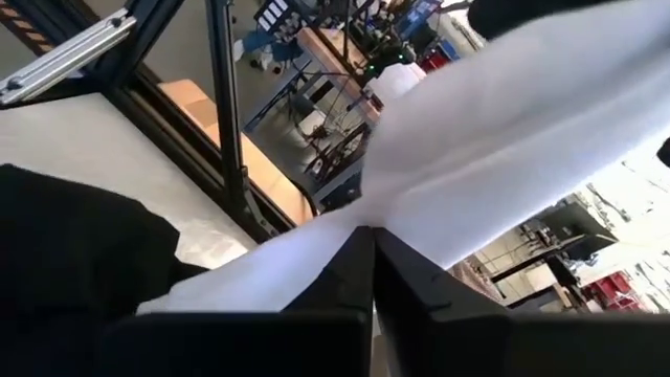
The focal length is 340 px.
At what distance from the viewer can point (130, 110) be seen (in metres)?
0.432

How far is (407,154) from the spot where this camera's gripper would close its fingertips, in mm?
33

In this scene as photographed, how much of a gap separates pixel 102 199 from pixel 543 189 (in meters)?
0.289

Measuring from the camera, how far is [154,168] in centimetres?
43.5

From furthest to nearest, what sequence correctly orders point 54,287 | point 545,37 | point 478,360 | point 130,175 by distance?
point 130,175
point 54,287
point 545,37
point 478,360

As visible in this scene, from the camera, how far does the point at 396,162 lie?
0.116 meters

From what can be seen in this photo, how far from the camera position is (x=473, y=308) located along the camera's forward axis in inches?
2.32

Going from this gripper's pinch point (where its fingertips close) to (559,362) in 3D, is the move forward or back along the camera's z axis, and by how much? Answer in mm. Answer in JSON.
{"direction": "back", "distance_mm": 75}

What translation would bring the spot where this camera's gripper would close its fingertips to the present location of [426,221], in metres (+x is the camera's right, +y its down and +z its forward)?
(0.021, -0.007, 0.006)

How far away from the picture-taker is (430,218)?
11.5 cm

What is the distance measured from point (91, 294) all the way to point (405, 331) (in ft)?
0.771

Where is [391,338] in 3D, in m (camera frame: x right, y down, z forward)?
(0.014, 0.037, 0.082)

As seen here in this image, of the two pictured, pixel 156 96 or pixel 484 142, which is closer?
pixel 484 142

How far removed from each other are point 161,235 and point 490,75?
0.277 meters

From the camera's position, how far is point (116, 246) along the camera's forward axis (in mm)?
249

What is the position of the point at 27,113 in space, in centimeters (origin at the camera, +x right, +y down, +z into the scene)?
(-32.2, -7.7, 34.7)

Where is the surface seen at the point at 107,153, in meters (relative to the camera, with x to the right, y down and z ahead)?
(-0.271, -0.040, 0.395)

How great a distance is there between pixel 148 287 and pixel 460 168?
0.252 meters

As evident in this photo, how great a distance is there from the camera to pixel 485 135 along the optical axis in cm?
11.0

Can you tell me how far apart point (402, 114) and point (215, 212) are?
0.401 m

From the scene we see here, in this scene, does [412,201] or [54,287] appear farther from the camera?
[54,287]

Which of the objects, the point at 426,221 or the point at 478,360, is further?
the point at 426,221

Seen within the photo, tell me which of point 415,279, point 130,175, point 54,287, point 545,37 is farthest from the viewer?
point 130,175

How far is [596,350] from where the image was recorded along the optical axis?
0.034m

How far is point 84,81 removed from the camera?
40.7cm

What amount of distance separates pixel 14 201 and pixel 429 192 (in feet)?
0.876

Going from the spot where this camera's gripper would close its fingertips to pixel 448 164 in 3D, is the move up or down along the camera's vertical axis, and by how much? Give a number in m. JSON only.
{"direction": "up", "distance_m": 0.026}
